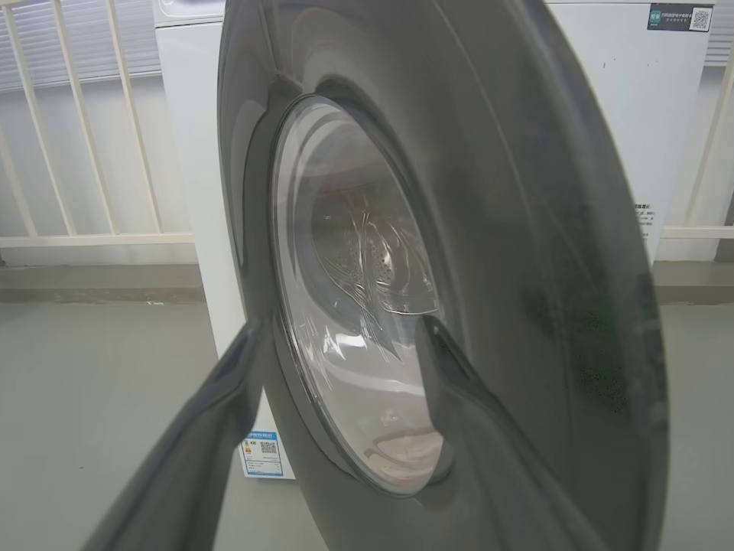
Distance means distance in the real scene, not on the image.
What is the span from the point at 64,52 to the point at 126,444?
3.734 ft

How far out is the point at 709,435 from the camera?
771 millimetres

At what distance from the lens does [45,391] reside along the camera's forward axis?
2.906 ft

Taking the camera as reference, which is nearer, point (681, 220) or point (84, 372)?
point (84, 372)

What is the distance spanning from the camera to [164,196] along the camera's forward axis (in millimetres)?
1241

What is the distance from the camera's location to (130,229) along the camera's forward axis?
1.322 metres

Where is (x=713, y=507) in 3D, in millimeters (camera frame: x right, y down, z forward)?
(574, 384, 623)

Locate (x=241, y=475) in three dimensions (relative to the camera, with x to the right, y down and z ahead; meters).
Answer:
(-0.237, 0.378, 0.688)

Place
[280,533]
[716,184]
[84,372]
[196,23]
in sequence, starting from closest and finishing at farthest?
[196,23] < [280,533] < [84,372] < [716,184]

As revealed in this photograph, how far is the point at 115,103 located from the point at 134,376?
0.859m

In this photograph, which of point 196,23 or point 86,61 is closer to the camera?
point 196,23

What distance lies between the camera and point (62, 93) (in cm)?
108.0

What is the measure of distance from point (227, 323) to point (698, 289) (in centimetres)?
162.4

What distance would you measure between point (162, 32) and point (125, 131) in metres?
0.988

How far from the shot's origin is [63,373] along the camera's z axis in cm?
95.0

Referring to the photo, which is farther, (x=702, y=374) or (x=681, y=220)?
(x=681, y=220)

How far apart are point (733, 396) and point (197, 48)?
4.138 ft

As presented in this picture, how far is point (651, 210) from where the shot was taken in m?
0.459

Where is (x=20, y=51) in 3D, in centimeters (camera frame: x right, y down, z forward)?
(-107.5, -69.7, 101.1)

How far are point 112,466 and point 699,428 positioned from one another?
3.948ft

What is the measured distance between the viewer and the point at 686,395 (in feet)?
2.909

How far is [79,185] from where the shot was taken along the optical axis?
1.237 m

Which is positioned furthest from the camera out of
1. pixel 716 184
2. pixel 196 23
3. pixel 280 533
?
pixel 716 184
